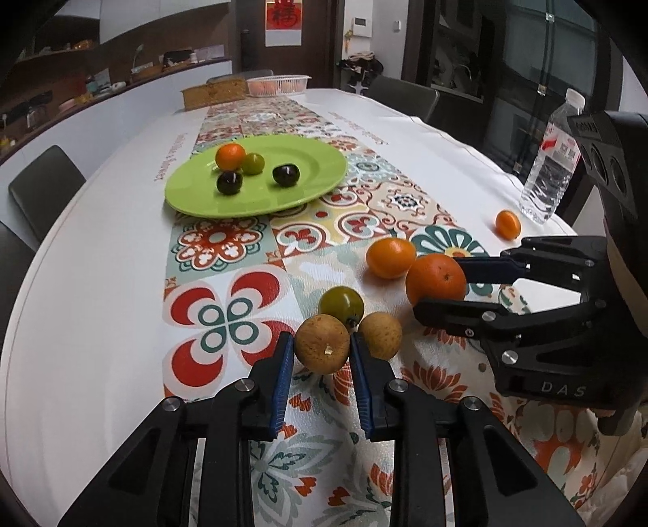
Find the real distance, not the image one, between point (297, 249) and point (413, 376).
roughly 0.128 metres
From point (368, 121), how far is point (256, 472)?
roughly 0.629 metres
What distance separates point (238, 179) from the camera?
roughly 0.236 metres
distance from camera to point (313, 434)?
roughly 0.110 metres
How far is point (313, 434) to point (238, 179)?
roughly 0.236 metres
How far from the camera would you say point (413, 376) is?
roughly 0.132 metres
